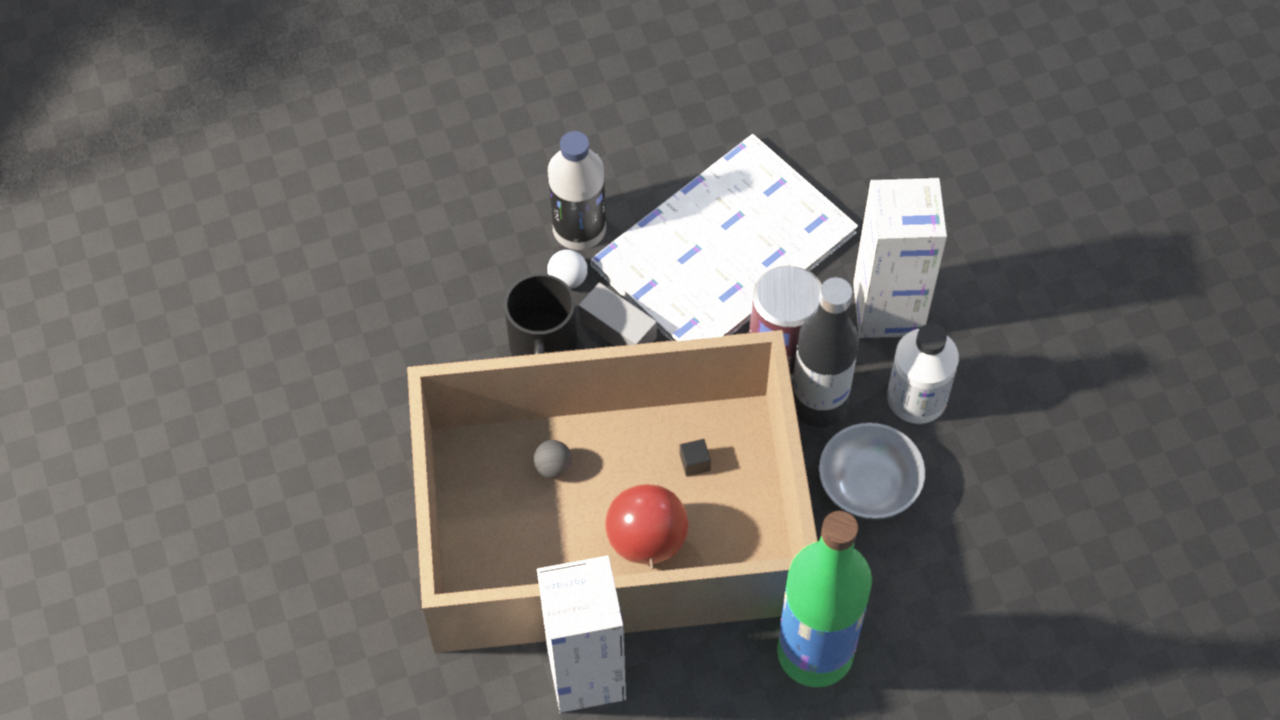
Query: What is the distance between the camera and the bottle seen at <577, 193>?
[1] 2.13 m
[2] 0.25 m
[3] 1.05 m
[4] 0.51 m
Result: 1
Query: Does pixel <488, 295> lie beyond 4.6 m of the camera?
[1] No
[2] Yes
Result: 1
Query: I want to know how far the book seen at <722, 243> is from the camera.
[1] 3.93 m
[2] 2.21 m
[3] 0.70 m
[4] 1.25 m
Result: 2
